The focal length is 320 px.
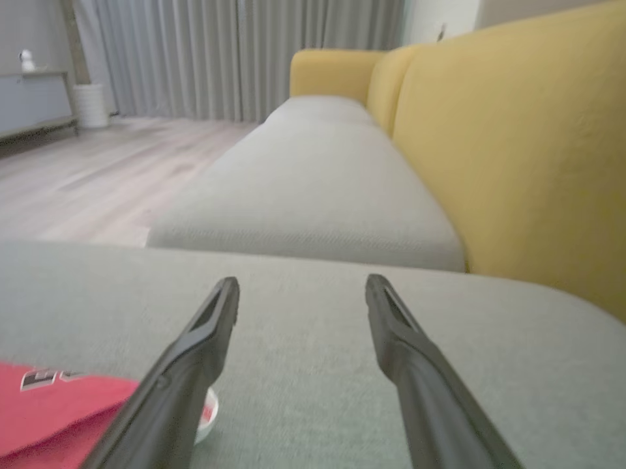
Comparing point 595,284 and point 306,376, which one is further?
point 595,284

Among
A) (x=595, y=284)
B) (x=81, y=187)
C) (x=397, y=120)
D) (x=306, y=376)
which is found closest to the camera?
(x=306, y=376)

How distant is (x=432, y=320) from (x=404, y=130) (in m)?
1.038

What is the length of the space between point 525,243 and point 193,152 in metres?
2.233

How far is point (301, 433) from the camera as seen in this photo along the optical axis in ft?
0.596

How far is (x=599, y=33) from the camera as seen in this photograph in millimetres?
390

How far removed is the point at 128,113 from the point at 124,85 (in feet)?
0.909

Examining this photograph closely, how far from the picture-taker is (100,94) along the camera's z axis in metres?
2.838

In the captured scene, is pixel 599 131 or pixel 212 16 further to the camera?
pixel 212 16

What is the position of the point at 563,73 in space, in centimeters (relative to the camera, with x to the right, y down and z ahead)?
(31.4, -20.2, 42.1)

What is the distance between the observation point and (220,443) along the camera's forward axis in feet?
0.562

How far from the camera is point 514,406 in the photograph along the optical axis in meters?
0.214

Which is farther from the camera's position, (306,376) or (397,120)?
(397,120)

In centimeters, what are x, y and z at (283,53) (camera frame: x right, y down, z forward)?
(-29.5, -177.5, 328.5)

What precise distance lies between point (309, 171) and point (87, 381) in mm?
606

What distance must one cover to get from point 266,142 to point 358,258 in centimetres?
57.9

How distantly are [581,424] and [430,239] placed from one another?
0.360 meters

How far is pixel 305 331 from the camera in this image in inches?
10.18

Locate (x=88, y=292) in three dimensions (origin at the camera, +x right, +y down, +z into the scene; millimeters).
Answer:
(-209, 53, 284)

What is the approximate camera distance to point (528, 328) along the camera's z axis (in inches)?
11.62

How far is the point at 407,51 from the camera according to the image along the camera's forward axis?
1467mm

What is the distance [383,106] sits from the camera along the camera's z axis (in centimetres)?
159.7

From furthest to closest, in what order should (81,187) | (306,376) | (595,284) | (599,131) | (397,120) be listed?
(81,187), (397,120), (595,284), (599,131), (306,376)
